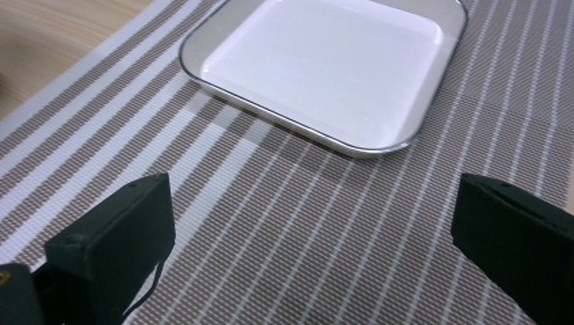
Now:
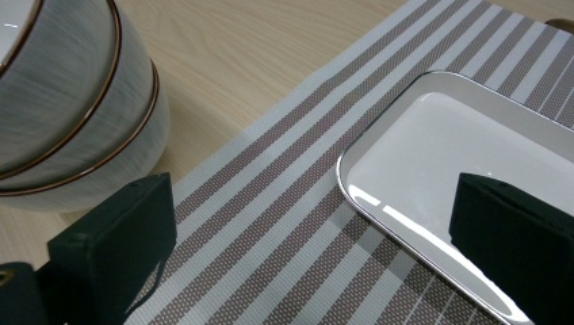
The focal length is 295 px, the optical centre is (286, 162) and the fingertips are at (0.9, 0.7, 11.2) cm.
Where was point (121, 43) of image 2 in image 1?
out of view
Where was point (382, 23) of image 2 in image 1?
out of view
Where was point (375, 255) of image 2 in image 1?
[231, 128]
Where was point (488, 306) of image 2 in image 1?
[345, 144]
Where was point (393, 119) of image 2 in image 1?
[248, 10]
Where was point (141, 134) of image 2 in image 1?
out of view
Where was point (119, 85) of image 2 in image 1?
out of view
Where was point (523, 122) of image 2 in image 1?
out of view
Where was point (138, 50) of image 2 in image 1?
out of view
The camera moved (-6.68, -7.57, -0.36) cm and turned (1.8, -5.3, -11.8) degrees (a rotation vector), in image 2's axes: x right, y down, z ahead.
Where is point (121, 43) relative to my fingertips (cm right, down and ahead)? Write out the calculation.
Match in image 1: out of view, so can't triangulate
Depth ≈ 13.3 cm
Right of the camera = (x - centre x) * depth / focal length = (121 - 286) * 13.3 / 295 = -7.4 cm
Down from the camera = (y - centre y) * depth / focal length = (43 - 162) * 13.3 / 295 = -5.4 cm
From the fingertips = (right, down, depth) - fingertips = (-7.4, -5.4, 13.3) - (0.9, 0.7, 11.2) = (-8.3, -6.1, 2.1) cm
If I closed now, would that point be between the fingertips? no
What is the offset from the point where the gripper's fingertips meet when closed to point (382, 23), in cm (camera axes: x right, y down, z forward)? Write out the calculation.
Match in image 1: out of view, so can't triangulate
Depth ≈ 30.3 cm
Right of the camera = (x - centre x) * depth / focal length = (382 - 286) * 30.3 / 295 = 9.9 cm
Down from the camera = (y - centre y) * depth / focal length = (23 - 162) * 30.3 / 295 = -14.3 cm
From the fingertips = (right, down, depth) - fingertips = (9.9, -14.3, 30.3) - (0.9, 0.7, 11.2) = (9.0, -15.0, 19.1) cm
If I closed now, would that point be between the fingertips? no
